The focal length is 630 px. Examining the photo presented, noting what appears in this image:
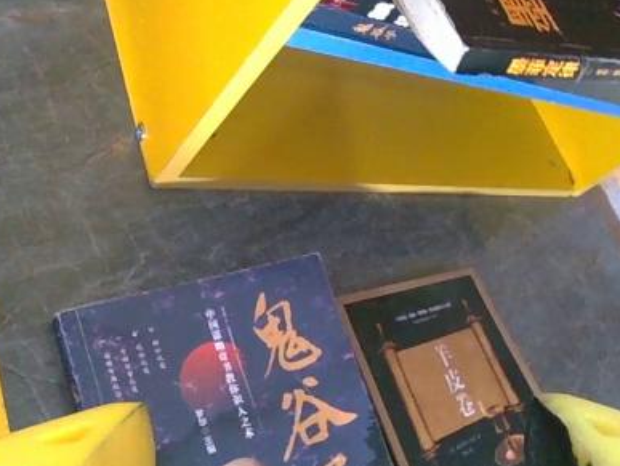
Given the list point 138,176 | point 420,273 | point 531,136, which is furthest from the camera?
point 531,136

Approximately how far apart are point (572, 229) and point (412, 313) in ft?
1.015

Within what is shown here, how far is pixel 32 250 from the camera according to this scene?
31.7 cm

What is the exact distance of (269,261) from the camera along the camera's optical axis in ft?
1.316

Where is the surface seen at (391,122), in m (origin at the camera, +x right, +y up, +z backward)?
(0.070, 0.095, -0.533)

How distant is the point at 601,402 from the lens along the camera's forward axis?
535 mm

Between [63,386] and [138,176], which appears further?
[138,176]

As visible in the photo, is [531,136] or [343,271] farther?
[531,136]

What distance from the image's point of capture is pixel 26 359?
293 mm

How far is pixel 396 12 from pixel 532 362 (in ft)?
1.074

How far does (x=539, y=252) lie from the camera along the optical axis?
1.944 ft

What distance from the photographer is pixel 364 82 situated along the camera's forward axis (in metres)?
0.536

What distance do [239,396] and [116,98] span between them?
0.649ft

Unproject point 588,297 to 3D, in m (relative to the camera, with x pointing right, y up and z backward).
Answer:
(0.272, -0.062, -0.607)

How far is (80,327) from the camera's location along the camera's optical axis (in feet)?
0.985

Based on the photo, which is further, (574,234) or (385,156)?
(574,234)

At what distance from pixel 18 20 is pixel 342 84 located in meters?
0.246

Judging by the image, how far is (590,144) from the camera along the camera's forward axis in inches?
26.51

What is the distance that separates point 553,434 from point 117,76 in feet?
1.232

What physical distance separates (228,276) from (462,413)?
0.598 feet

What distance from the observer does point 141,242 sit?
0.354 m

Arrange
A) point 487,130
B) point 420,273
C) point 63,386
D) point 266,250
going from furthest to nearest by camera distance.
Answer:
1. point 487,130
2. point 420,273
3. point 266,250
4. point 63,386

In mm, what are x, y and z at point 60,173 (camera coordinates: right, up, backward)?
(-136, 33, -345)
